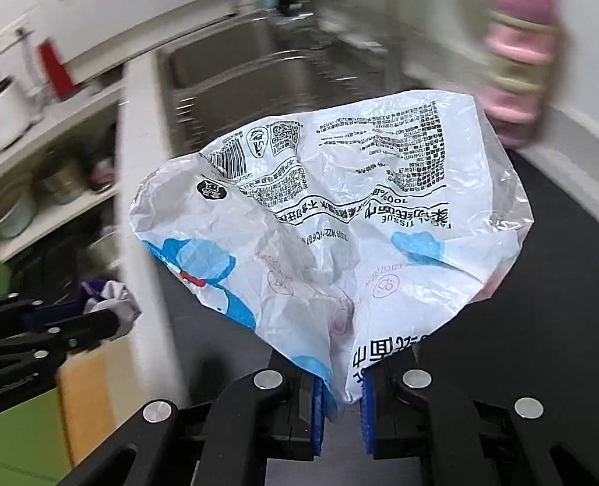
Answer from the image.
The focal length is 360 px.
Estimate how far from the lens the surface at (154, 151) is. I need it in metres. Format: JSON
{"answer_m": 0.52}
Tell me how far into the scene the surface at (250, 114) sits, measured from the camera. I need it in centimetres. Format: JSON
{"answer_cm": 72}
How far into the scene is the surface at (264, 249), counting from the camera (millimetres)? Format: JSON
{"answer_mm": 85}
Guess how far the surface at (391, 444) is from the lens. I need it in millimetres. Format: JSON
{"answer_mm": 63}
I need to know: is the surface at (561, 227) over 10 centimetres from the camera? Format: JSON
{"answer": true}
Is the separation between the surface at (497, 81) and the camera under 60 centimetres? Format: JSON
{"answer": true}
